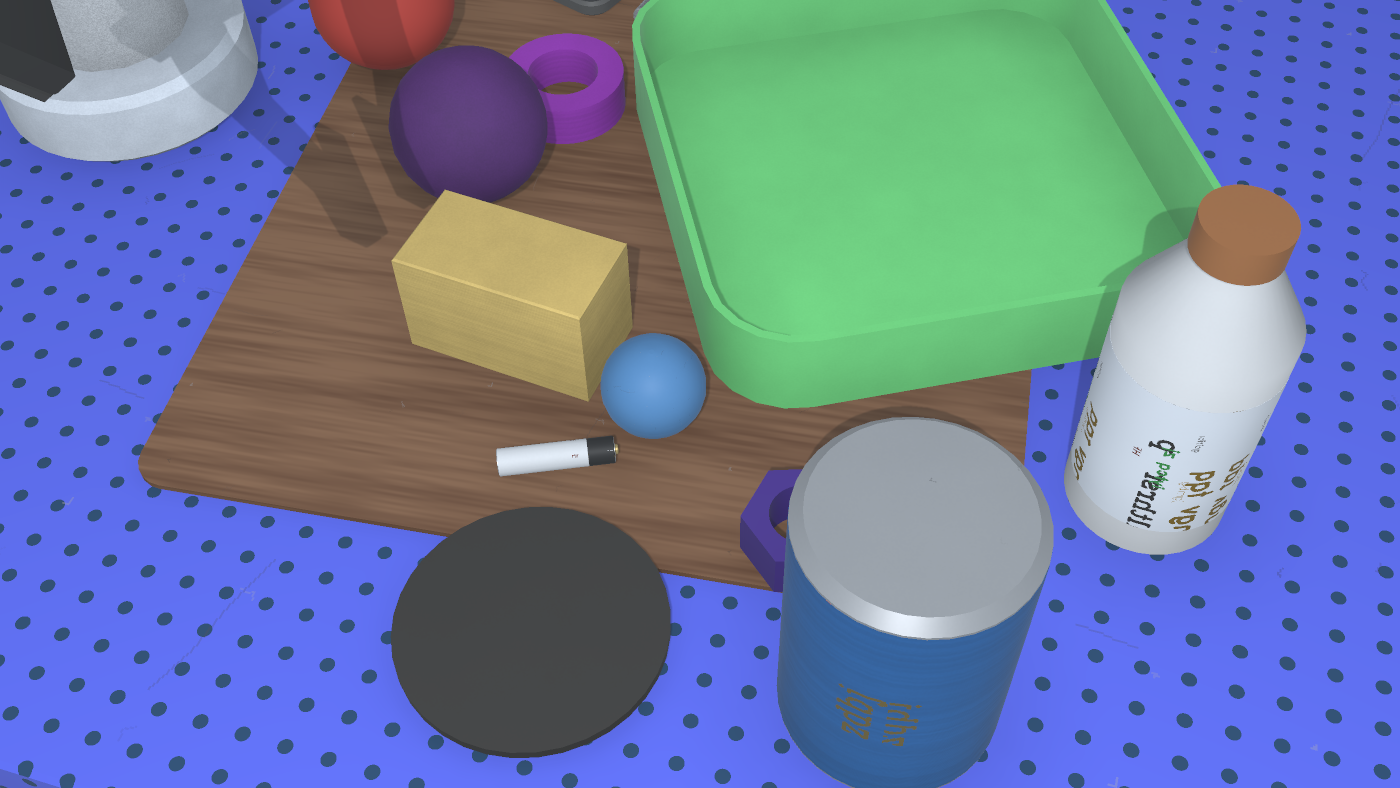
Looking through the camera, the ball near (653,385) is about 534 millimeters away.
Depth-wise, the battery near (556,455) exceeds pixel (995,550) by 146 millimeters.
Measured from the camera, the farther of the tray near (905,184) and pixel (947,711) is the tray near (905,184).
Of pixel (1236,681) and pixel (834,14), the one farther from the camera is pixel (834,14).
